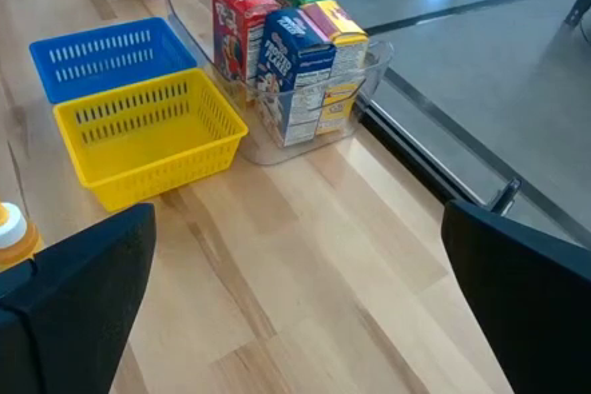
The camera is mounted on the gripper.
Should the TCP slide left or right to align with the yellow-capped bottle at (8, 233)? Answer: Left
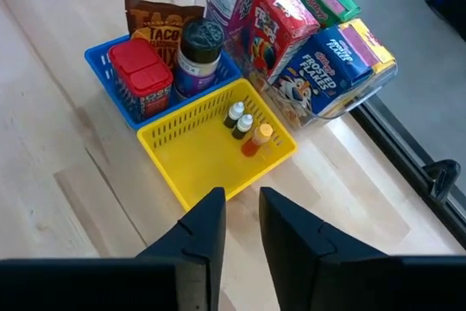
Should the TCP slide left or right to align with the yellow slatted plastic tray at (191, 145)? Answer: Left
